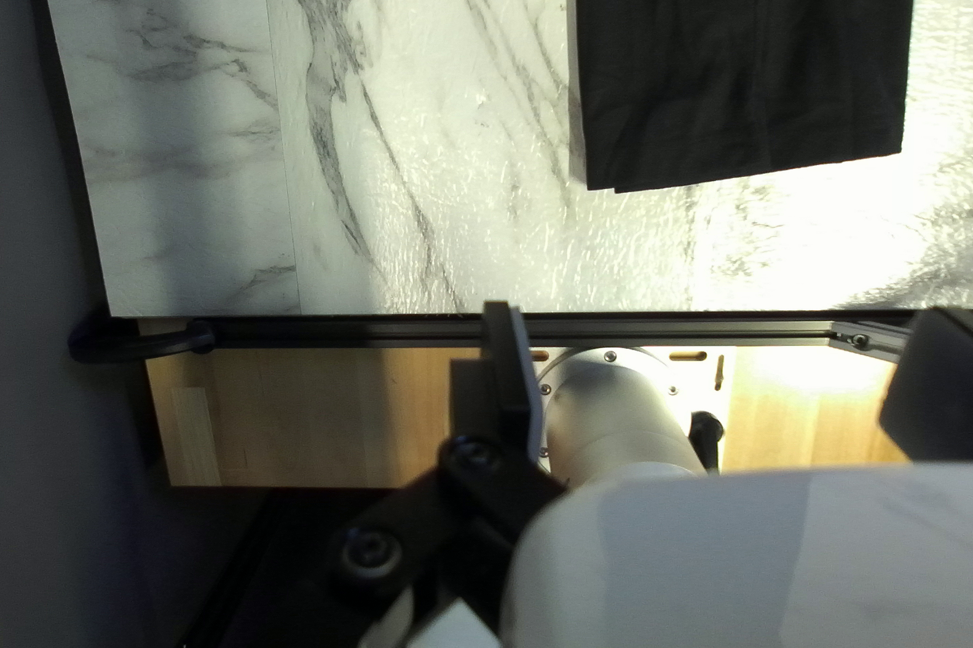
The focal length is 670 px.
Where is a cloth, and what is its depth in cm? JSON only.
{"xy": [745, 75], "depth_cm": 42.6}
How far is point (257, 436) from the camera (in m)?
0.58
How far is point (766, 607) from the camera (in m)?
0.06
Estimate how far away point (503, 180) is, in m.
0.47
